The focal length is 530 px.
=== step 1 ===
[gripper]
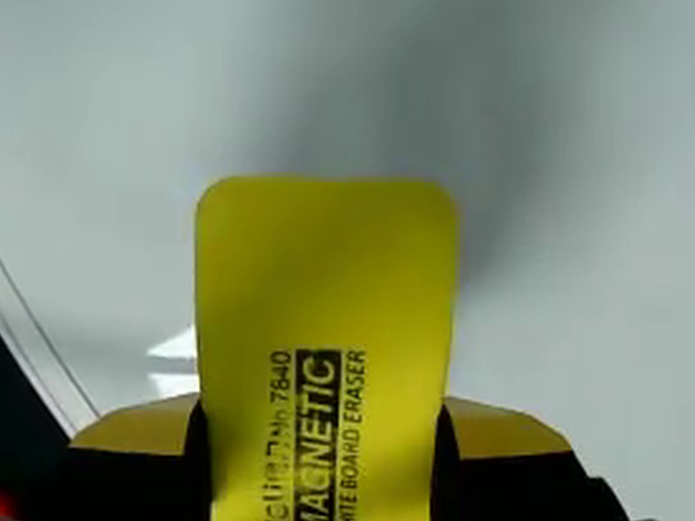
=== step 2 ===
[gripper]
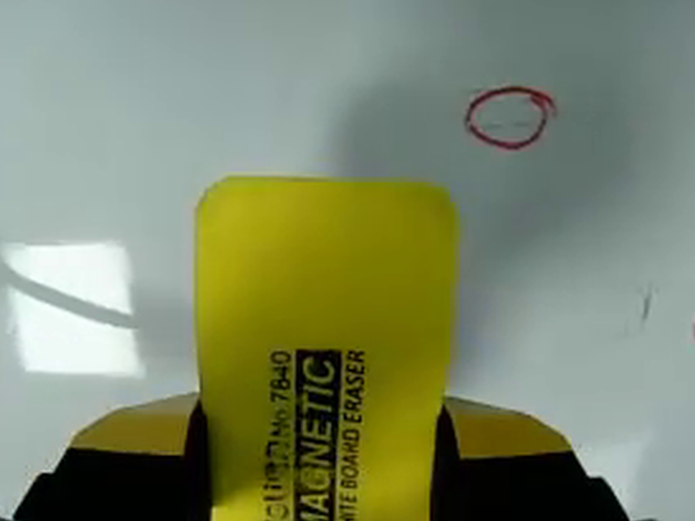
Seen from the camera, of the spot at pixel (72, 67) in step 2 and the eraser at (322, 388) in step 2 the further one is the spot at pixel (72, 67) in step 2.
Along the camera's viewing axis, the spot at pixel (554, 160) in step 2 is 7.4 inches out.
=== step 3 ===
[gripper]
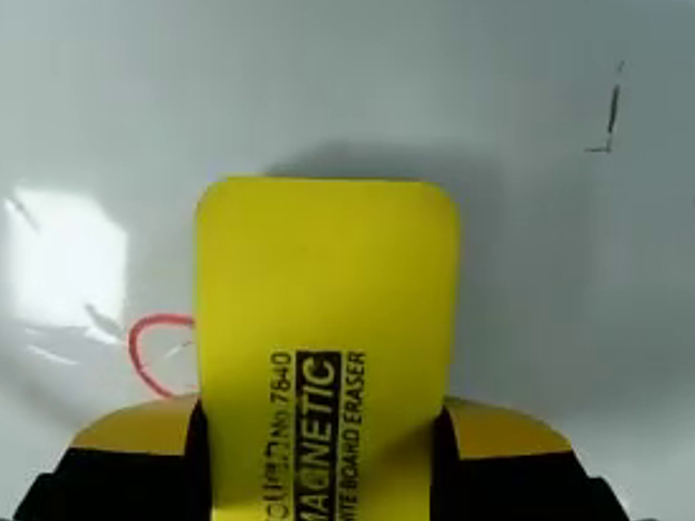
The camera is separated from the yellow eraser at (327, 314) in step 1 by 3.6 inches.
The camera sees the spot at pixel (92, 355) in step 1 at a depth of 6.6 inches.
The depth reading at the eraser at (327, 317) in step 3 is 3.6 inches.
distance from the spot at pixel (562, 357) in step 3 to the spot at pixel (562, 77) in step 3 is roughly 2.8 inches
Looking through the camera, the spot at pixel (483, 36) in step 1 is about 6.1 inches away.
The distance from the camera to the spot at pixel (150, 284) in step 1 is 6.4 inches.
